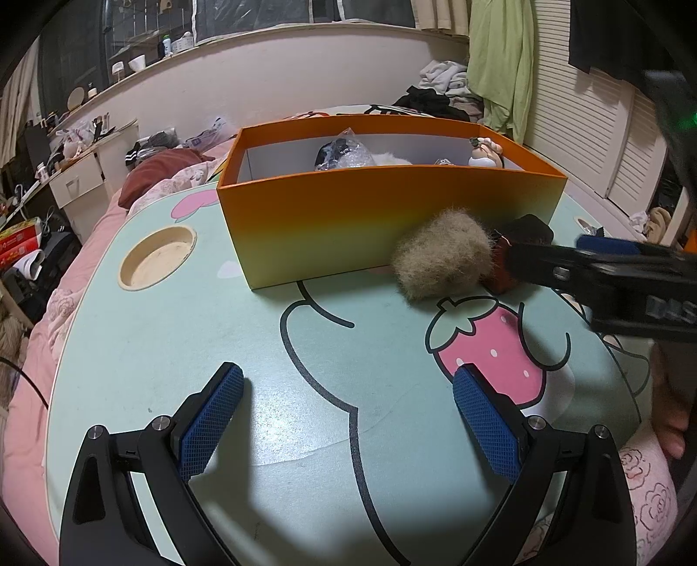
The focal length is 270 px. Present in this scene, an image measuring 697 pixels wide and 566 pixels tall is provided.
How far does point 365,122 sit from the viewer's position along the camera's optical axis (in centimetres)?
20.3

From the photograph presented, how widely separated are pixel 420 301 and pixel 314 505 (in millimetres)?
116

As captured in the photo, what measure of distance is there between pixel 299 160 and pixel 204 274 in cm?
12.7

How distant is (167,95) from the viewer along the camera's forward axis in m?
0.852

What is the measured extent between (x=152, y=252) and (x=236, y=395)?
180mm

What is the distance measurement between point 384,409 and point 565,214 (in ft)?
1.041

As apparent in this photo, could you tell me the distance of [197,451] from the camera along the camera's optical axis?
65mm

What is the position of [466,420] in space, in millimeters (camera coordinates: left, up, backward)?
(-49, -52, -92)

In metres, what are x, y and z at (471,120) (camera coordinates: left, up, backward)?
(-0.598, 0.821, -0.990)

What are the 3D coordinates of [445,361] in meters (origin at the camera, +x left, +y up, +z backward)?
(-0.048, -0.033, -0.121)

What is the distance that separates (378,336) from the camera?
13.1 centimetres

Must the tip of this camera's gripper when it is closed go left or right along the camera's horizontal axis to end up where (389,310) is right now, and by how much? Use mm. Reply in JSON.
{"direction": "right", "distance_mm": 23}

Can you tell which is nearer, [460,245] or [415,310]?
[460,245]

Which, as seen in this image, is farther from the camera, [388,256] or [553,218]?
[553,218]

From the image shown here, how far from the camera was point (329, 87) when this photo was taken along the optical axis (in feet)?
3.484

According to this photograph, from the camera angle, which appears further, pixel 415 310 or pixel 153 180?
pixel 153 180

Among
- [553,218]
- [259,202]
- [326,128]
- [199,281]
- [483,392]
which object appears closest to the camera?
[483,392]

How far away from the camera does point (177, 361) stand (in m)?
0.119

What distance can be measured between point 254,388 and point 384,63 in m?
1.516

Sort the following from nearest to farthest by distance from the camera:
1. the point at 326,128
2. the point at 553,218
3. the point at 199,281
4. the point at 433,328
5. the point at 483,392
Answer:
the point at 483,392 → the point at 433,328 → the point at 199,281 → the point at 326,128 → the point at 553,218

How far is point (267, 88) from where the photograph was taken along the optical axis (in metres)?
1.002

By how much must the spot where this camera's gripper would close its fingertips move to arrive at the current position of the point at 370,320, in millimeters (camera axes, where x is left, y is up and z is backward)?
(-13, 20, -8)

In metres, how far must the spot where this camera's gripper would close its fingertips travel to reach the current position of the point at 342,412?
0.029

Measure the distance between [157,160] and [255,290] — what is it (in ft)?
3.015

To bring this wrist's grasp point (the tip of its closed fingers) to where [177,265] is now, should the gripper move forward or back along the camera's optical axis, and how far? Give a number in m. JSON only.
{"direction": "forward", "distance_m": 0.038}

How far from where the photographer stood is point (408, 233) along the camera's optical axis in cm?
14.6

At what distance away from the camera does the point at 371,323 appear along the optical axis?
0.137 metres
